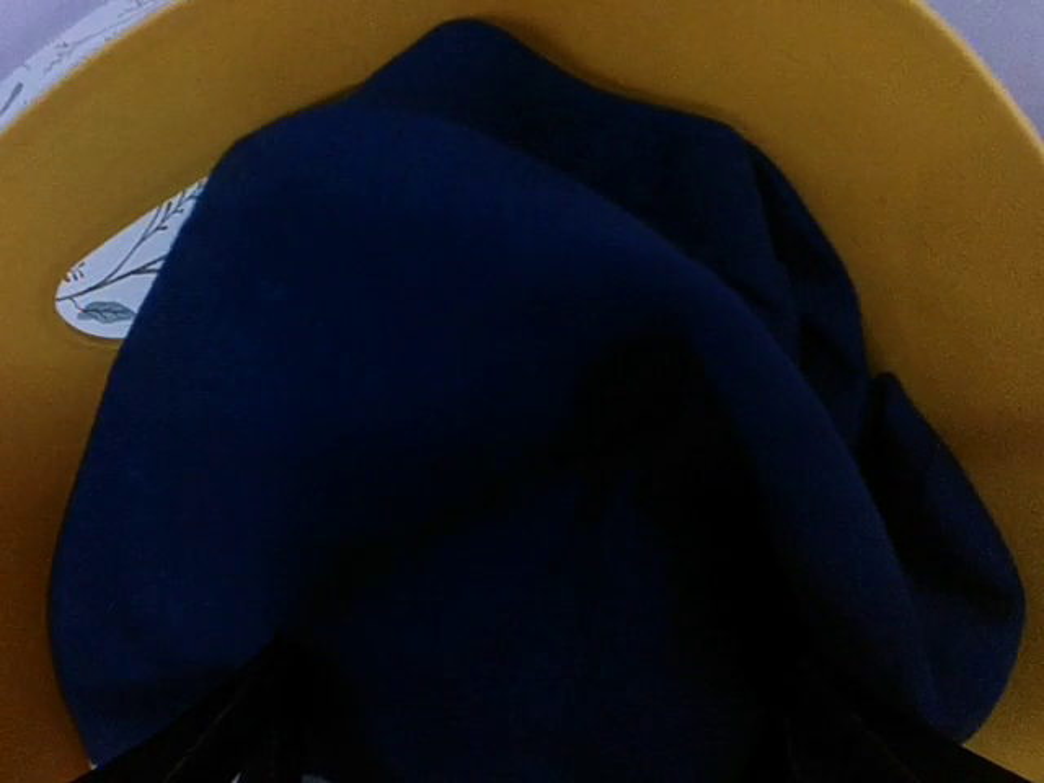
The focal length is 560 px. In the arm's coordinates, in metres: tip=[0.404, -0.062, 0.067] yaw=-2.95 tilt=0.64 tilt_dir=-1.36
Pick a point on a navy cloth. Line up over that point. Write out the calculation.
Navy cloth: pixel (495, 406)
Going straight down, the gripper lands at: (532, 673)
Gap right in the image: about -0.004 m
Gap up in the image: about 0.047 m
Image right, in the arm's axes = (cos(yaw), sin(yaw)) = (cos(-2.95), sin(-2.95)) = (-0.982, -0.190)
Image up, in the arm's axes = (-sin(yaw), cos(yaw)) = (0.190, -0.982)
Move = gap right * image right + gap up * image up = -0.004 * (-0.982, -0.190) + 0.047 * (0.190, -0.982) = (0.013, -0.045) m
New position = tip + move = (0.404, -0.062) + (0.013, -0.045) = (0.417, -0.107) m
Distance to move = sqrt(0.013^2 + (-0.045)^2) = 0.047 m
Lined up before the move (within 0.02 m)? 0.047 >= 0.02, so no
